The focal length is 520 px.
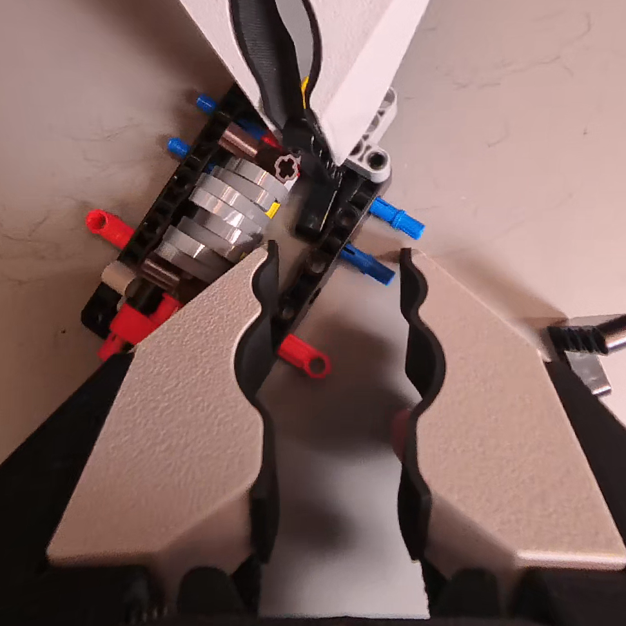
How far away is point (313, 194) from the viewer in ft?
0.50

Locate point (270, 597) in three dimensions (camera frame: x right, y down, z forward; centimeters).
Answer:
(-1.2, 8.4, 15.8)

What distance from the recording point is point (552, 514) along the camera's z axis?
0.217ft

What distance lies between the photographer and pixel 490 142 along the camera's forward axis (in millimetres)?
153

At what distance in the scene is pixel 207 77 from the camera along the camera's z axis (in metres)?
0.17

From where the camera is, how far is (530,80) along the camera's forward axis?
15.2cm

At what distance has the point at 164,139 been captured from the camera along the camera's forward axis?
168 mm

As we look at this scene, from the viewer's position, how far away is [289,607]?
15.7 cm

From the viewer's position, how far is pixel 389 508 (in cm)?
15.4

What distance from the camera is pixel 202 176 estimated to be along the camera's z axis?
14.7cm
